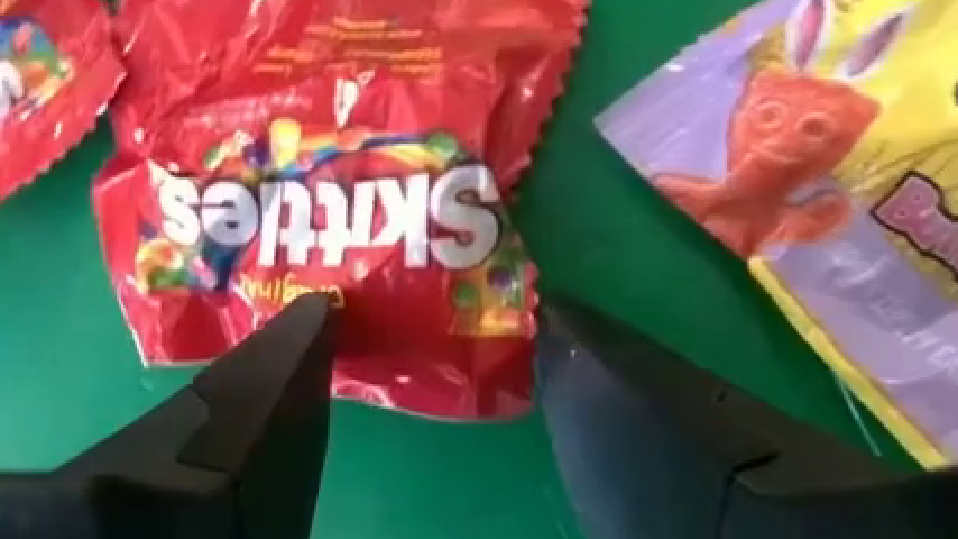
required lateral move for the yellow-and-pink packet at column 914, row 176:
Right
the red packet at column 418, row 362 camera depth:
0.108 meters
the red packet at column 418, row 362 offset left or right of the jaws:
Left 0.004 meters
the red packet at column 418, row 362 vert. offset from the gripper axis, wrist cam:
Down 0.004 meters
the yellow-and-pink packet at column 914, row 176 vertical misalignment, end effector frame:
Up 0.027 meters
